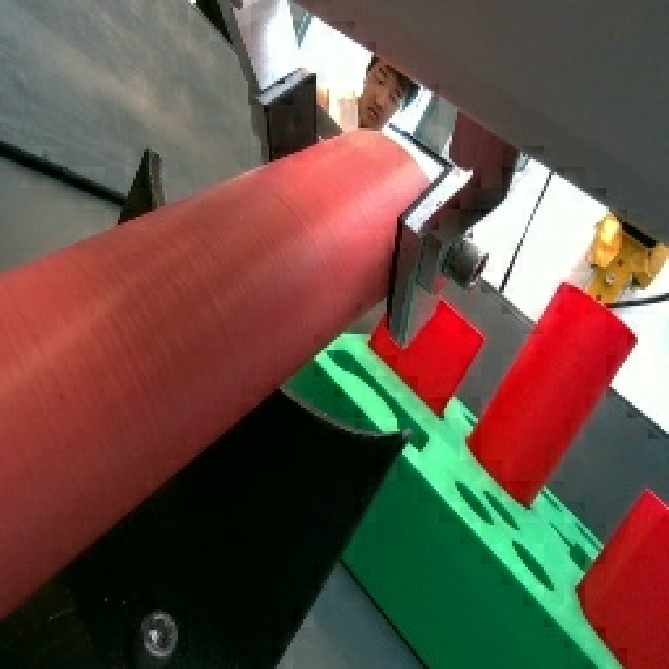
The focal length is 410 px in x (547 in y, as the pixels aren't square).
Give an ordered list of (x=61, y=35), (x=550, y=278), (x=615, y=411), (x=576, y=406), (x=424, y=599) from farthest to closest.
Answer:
(x=550, y=278) → (x=615, y=411) → (x=61, y=35) → (x=576, y=406) → (x=424, y=599)

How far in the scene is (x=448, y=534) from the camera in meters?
0.172

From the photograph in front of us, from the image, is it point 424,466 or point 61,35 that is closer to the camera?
point 424,466

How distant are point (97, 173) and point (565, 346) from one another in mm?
342

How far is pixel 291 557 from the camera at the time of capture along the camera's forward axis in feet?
0.371

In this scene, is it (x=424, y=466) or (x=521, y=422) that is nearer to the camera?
(x=424, y=466)

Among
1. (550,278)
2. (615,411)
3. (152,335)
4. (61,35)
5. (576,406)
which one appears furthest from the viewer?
(550,278)

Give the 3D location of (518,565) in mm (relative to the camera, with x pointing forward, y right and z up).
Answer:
(173, 82, -74)

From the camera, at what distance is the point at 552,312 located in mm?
251

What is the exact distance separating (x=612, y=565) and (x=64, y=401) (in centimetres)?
21.8

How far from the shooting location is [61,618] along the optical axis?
9.5 cm

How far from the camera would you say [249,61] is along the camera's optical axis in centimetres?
12.7

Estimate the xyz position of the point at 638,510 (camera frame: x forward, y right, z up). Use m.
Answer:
(0.185, 0.143, -0.061)

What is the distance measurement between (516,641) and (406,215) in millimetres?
139

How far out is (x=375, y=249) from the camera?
0.110 m

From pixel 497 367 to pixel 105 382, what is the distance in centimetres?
49.5

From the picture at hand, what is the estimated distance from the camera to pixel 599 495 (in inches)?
17.35

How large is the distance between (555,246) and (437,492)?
0.506 metres

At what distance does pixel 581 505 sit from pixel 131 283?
0.507 metres

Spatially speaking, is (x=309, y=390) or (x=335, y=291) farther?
(x=309, y=390)

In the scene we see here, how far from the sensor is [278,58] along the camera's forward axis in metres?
0.132

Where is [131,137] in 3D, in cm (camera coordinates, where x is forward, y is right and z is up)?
(34.7, -16.7, 12.7)

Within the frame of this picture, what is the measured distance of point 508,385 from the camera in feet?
0.858
